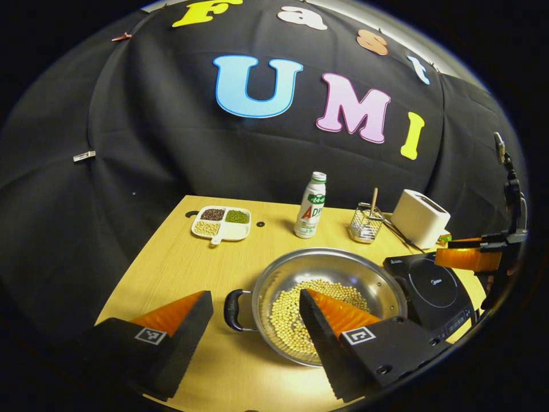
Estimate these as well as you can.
[request] Where along the depth axis is the spot at pixel x=286, y=111, counting from the camera (mm)?
[reply] 599mm.
[request] Hey, which is nearer the camera, the spot at pixel x=239, y=126 or the pot seen at x=287, y=317?
[reply] The pot seen at x=287, y=317.
[request] Find the depth of the wooden desk seen at x=176, y=269. (Unit: mm)
[reply] 324mm.
[request] Does the spot at pixel x=130, y=228 or the spot at pixel x=264, y=316 sit farther from the camera?
[reply] The spot at pixel x=130, y=228.
[request] What's the 3D distance the wooden desk seen at x=176, y=269 to the pot seen at x=287, y=317 (mm)?
[reply] 249mm.
[request] Find the distance between the spot at pixel x=218, y=292 and the camera. (Unit: mm)
[reply] 299mm.
